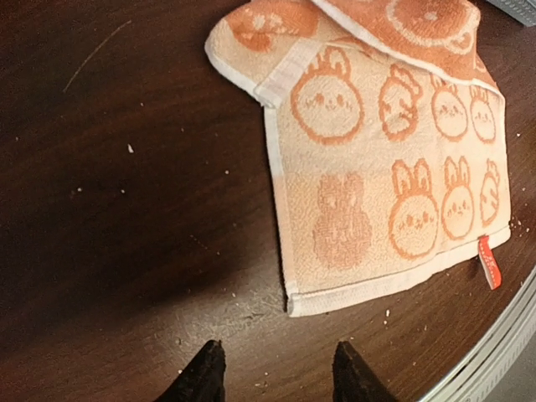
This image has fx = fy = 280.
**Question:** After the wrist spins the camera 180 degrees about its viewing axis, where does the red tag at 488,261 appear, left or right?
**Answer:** left

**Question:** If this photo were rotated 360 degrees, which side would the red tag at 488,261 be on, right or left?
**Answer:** right

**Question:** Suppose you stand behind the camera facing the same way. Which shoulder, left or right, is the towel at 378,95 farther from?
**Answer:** left

